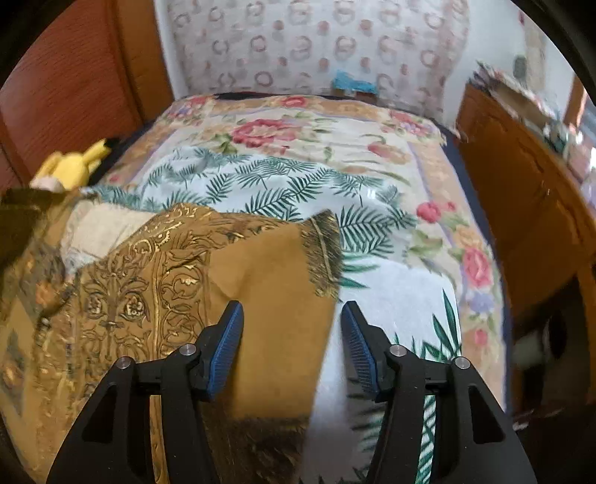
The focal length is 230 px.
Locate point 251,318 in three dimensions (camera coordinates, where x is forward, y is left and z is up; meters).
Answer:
(0.115, 0.021, -0.037)

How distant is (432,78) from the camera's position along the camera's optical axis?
42.39 inches

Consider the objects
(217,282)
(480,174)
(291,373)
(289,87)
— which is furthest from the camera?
(289,87)

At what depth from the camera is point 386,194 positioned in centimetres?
55.3

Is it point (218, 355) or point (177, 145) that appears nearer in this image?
point (218, 355)

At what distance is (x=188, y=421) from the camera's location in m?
0.04

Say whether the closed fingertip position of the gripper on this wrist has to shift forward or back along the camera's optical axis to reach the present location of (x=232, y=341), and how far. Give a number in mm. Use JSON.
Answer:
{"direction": "back", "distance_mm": 35}

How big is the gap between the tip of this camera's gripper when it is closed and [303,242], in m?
0.04

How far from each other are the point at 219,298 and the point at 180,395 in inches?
2.89

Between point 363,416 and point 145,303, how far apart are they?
147 millimetres

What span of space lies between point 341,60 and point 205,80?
1139 mm

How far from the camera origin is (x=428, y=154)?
0.70m

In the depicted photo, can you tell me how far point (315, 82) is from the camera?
4.593 feet

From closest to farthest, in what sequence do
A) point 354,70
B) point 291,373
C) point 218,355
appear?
point 218,355, point 291,373, point 354,70

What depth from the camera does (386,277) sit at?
0.14 metres

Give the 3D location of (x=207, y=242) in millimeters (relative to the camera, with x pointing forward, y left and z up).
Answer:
(151, 57, 3)

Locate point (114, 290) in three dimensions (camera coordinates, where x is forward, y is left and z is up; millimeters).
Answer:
(131, 131, -32)

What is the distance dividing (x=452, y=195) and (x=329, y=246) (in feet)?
2.21

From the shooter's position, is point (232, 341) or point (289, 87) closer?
point (232, 341)

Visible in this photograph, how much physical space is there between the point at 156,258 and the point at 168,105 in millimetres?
2132

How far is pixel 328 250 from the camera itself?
12.7 centimetres

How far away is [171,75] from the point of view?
1435 mm

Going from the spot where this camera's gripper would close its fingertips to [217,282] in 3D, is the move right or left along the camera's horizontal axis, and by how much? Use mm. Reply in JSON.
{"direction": "left", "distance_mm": 44}

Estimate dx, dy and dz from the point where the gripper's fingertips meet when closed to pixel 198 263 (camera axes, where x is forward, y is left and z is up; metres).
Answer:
(0.009, 0.060, 0.026)

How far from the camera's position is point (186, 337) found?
4.58 inches

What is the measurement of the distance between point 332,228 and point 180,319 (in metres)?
0.11

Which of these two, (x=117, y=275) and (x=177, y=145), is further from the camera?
(x=177, y=145)
